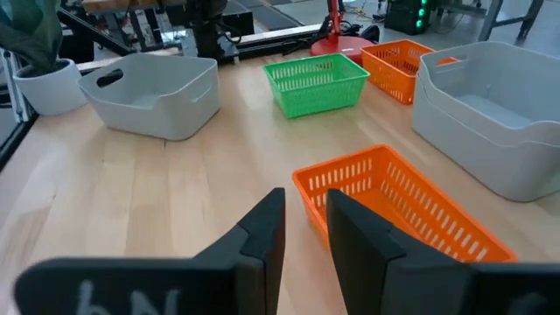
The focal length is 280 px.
Project the fingertip-to-orange basket near column 372, row 174 vector onto the approach axis: how long is it? Report lengths in meters. A rough figure will do. roughly 0.19 m
how far is the orange basket near column 372, row 174 off the gripper centerline, left or right? Report lengths in meters. A rough figure will do. right 0.09 m
